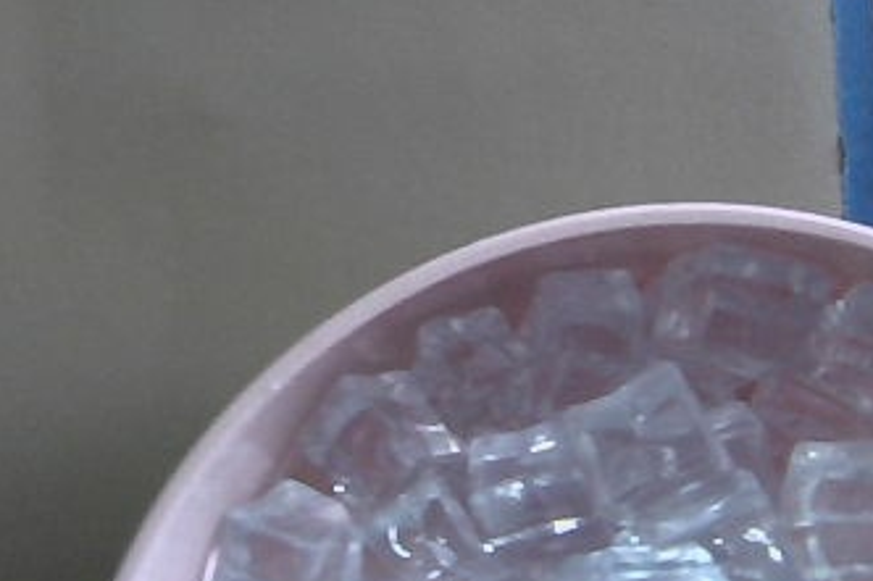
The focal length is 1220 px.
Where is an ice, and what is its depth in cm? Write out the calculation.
Pixel: (287, 553)
Edge pixels: (218, 535), (359, 570)
Span in the image = √((359 − 218)² + (570 − 535)²) = 145 px
Physical span ≈ 3.0 cm
Depth = focal length × physical span ÷ span in the image = 1220 × 3.0 ÷ 145 = 25.2 cm
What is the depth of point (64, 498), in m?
0.302
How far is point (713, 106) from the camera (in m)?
0.296
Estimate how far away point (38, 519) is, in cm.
30.2
